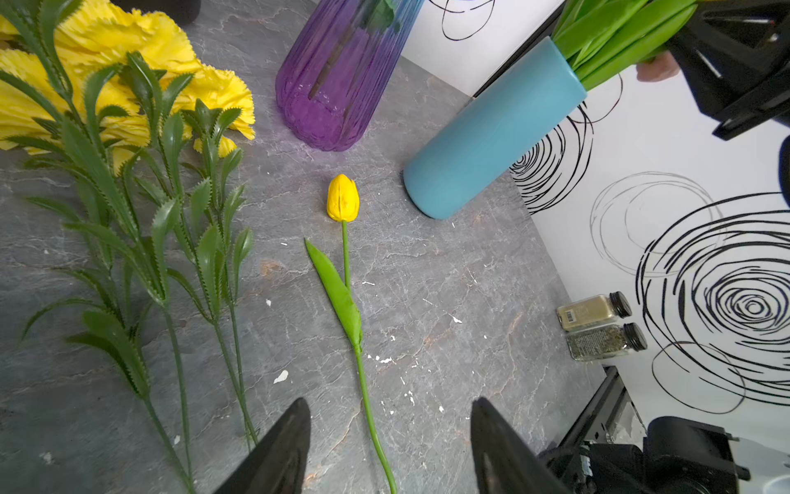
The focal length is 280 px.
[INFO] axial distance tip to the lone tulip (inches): 8.2
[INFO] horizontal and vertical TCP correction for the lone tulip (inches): 2.0 to the left, then 0.2 up
